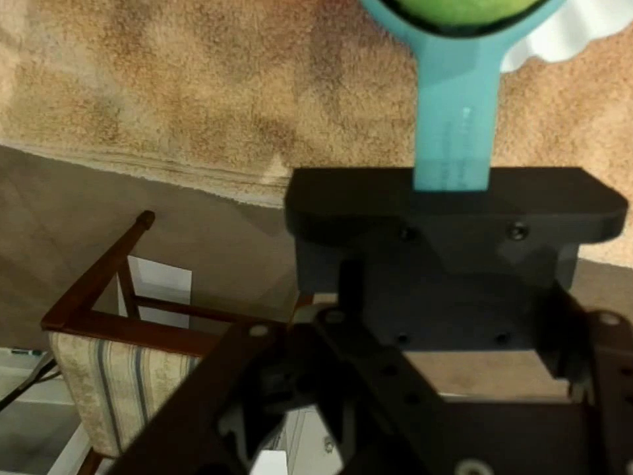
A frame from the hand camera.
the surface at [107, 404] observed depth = 42.3 inches
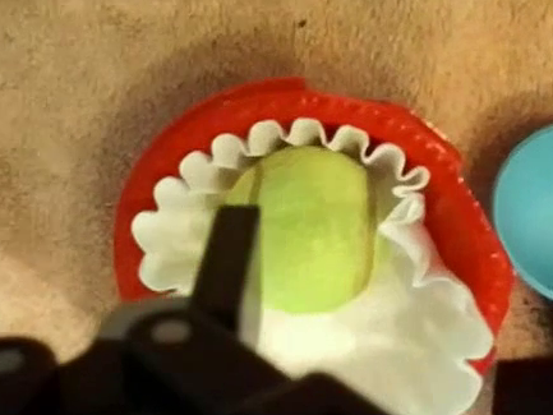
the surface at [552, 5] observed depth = 13.0 inches
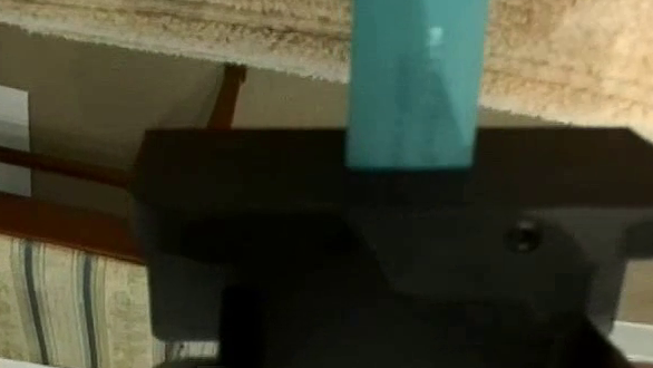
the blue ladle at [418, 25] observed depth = 5.4 inches
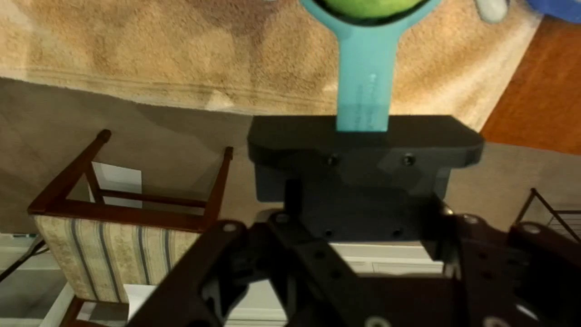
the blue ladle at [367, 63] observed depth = 5.3 inches
